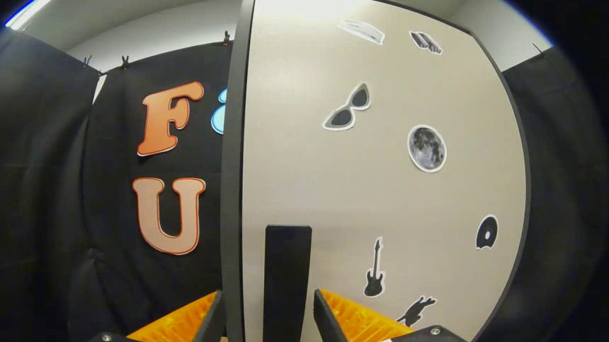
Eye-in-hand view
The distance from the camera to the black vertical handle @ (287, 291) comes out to 6 in.
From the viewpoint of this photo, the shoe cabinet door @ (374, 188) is 6 in away.
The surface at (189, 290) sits 25 in from the camera.
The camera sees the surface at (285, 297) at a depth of 5 in.
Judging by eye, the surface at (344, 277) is 6 in from the camera.
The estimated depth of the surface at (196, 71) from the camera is 29 in.
